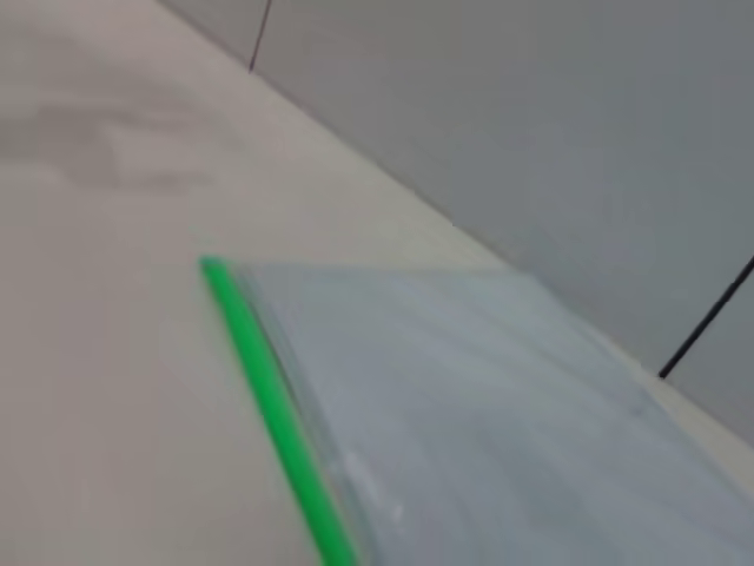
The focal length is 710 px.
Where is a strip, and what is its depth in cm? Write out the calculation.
Location: (255, 353)
Endpoints: (263, 417), (293, 404)
Apparent span = sqrt((293 - 263)**2 + (417 - 404)**2) = 33 px
Actual span ~ 1.4 cm
Distance from the camera = focal length * actual span / apparent span = 710 * 1.4 / 33 = 30.1 cm
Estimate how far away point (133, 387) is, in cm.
27.8
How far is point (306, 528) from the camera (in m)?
0.257
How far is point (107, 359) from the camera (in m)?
0.284
